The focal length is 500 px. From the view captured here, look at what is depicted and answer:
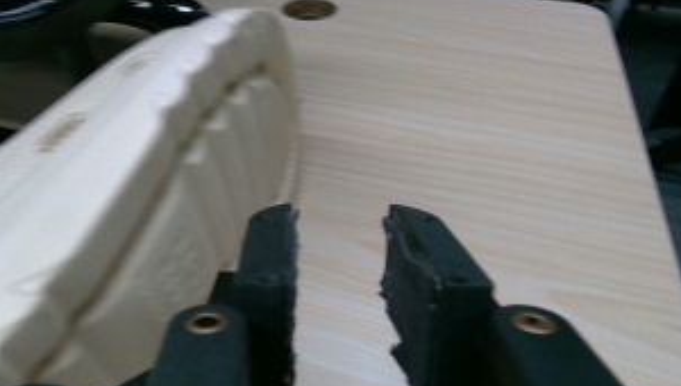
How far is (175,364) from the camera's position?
59 millimetres

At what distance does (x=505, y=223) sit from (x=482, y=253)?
0.026m

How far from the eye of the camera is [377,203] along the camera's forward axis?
0.267m

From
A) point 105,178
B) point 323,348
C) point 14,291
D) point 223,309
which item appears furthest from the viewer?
point 323,348

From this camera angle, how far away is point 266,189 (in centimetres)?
21.8

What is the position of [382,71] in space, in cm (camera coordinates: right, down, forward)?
(3.0, -8.9, 37.0)

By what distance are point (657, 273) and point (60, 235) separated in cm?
25.2

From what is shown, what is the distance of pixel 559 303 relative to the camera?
225mm

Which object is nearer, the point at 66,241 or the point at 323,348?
the point at 66,241

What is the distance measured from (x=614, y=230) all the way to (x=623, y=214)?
0.016m

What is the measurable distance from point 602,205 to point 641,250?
3.2 centimetres

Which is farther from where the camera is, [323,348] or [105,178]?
[323,348]

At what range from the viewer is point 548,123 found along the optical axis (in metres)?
0.328

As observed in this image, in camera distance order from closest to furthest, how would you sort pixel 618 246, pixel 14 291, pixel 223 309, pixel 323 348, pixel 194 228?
pixel 223 309, pixel 14 291, pixel 194 228, pixel 323 348, pixel 618 246

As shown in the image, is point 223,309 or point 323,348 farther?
point 323,348

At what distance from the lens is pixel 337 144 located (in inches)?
11.93

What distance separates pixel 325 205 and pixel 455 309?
0.630ft

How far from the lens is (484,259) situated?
0.792 feet

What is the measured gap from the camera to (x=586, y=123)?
330mm

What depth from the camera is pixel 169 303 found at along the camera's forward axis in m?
0.151

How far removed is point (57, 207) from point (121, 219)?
0.051ft

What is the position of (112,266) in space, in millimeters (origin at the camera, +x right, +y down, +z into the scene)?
(-61, 20, 125)

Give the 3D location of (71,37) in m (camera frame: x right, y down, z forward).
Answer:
(-0.111, -0.064, 0.196)
